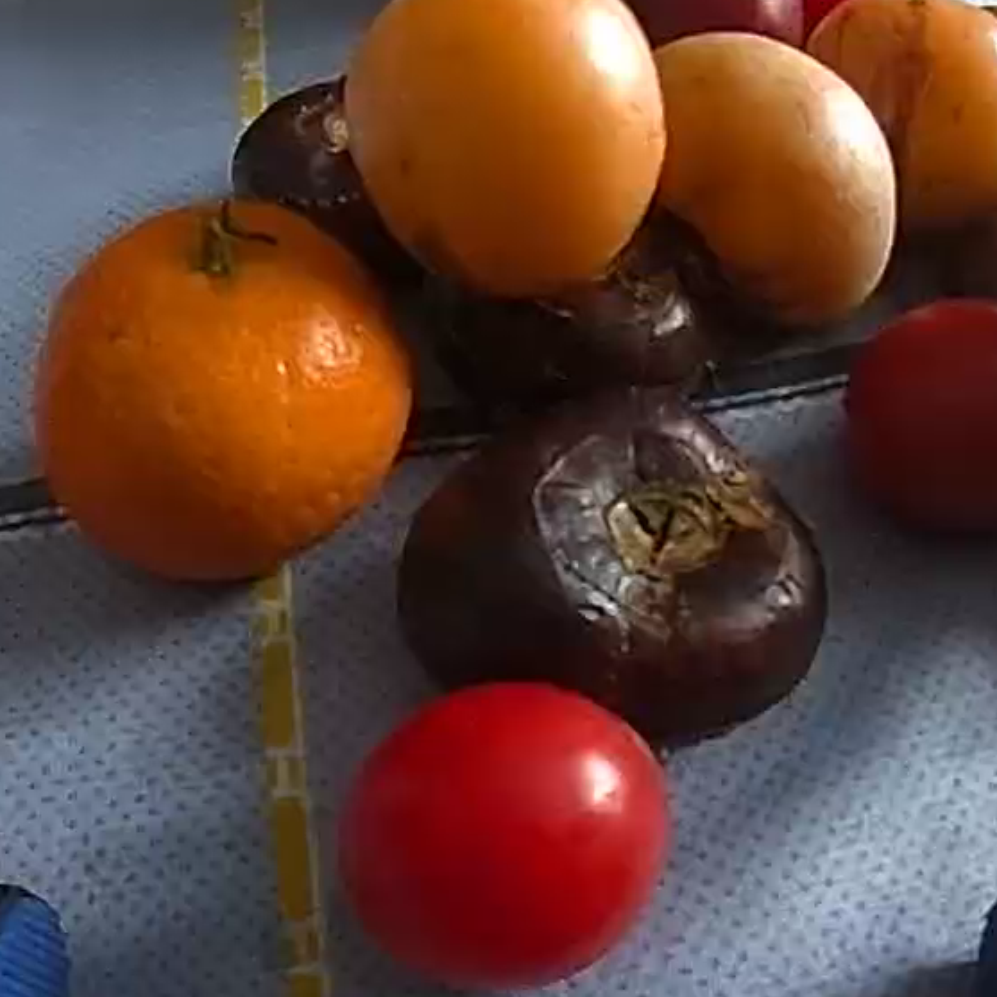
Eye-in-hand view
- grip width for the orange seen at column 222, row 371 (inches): 1.7
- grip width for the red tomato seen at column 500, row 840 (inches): 1.1
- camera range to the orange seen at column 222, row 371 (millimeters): 111
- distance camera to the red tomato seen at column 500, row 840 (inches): 3.7
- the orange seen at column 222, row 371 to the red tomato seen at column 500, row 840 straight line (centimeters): 5.7
